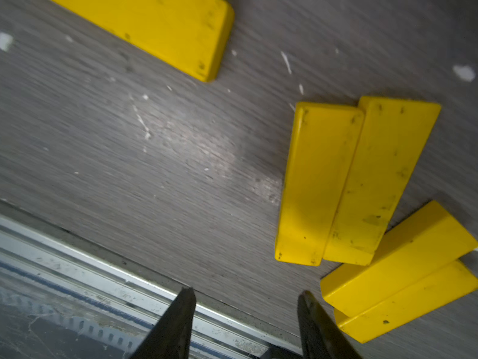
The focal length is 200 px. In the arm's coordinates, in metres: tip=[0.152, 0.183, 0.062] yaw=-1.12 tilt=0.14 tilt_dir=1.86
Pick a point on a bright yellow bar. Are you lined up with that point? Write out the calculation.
Bright yellow bar: pixel (398, 124)
Where the gripper would land: (266, 225)
Offset right in the image ≈ 0.060 m
Offset up in the image ≈ 0.070 m
Image right, in the arm's axes = (cos(yaw), sin(yaw)) = (cos(-1.12), sin(-1.12)) = (0.436, -0.900)
Image up, in the arm's axes = (-sin(yaw), cos(yaw)) = (0.900, 0.436)
Move = offset right × image right + offset up × image up = 0.060 × (0.436, -0.900) + 0.070 × (0.900, 0.436) = (0.089, -0.023) m
Goal = tip + move = (0.152, 0.183) + (0.089, -0.023) = (0.241, 0.160) m
Distance to move = √(0.089² + (-0.023)²) = 0.092 m
Lined up (within 0.02 m)? 0.092 ≥ 0.02, so no
